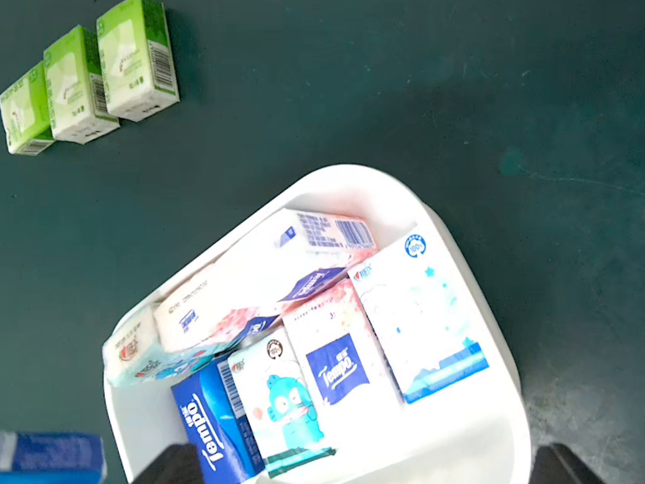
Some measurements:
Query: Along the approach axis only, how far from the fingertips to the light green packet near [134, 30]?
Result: Approx. 0.282 metres
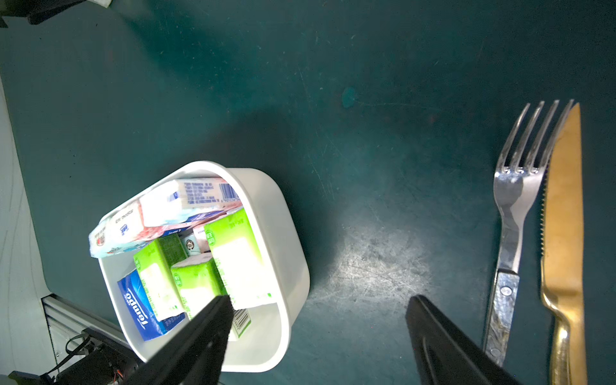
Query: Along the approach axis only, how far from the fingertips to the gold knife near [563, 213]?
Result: Approx. 0.057 metres
